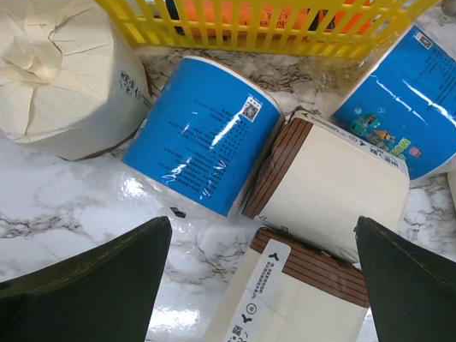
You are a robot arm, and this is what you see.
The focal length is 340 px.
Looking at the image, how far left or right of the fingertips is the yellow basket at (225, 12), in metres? 0.036 metres to the left
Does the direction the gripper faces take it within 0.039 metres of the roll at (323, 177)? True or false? false
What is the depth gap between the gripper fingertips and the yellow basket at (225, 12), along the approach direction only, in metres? approx. 0.208 metres
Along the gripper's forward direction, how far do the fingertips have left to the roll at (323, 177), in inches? approx. 3.2 inches
